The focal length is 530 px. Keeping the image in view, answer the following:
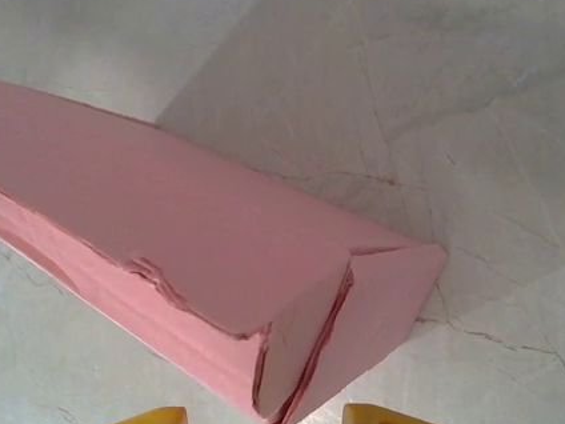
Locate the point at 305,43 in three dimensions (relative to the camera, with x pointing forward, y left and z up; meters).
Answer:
(0.227, -0.010, 0.071)

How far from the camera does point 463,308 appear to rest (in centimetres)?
19.4

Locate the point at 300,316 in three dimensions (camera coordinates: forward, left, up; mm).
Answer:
(96, -3, -19)

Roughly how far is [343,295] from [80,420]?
230mm

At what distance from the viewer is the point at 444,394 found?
19.5cm

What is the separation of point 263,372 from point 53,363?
0.24 meters

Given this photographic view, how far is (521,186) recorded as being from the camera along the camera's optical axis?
0.19 meters

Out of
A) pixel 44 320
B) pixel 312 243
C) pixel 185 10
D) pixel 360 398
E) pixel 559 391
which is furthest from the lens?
pixel 44 320

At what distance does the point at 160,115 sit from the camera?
0.26 meters

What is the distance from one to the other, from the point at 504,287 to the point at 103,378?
0.20 meters

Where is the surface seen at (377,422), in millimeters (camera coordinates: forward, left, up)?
(81, -15, -33)

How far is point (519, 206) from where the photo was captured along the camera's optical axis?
0.19 m

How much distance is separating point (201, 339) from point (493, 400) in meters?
0.12

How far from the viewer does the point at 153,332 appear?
0.417 ft

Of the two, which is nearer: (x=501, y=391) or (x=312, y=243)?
(x=312, y=243)

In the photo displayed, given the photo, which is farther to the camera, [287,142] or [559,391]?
[287,142]

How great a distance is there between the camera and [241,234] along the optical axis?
4.27 inches

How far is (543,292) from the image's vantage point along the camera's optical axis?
0.18m

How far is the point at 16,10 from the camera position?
31.4cm

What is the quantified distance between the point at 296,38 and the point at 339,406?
15.6 centimetres

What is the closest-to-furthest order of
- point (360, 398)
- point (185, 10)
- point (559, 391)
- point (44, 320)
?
point (559, 391), point (360, 398), point (185, 10), point (44, 320)

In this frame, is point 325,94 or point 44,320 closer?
point 325,94

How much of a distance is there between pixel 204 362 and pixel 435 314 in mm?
108
